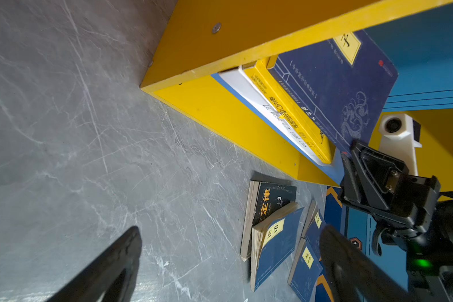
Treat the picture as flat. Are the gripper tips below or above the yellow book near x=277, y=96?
below
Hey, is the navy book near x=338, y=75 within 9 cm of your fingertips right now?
no
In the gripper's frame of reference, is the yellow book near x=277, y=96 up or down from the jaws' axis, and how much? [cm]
up by 3.3 cm
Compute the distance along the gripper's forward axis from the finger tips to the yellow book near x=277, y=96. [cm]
roughly 10.6 cm
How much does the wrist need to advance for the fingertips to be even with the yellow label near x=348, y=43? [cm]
roughly 19.0 cm
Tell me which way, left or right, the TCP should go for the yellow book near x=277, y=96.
right
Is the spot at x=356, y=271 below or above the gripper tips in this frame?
below
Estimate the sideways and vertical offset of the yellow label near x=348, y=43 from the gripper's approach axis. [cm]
right by 14.6 cm, up by 6.9 cm
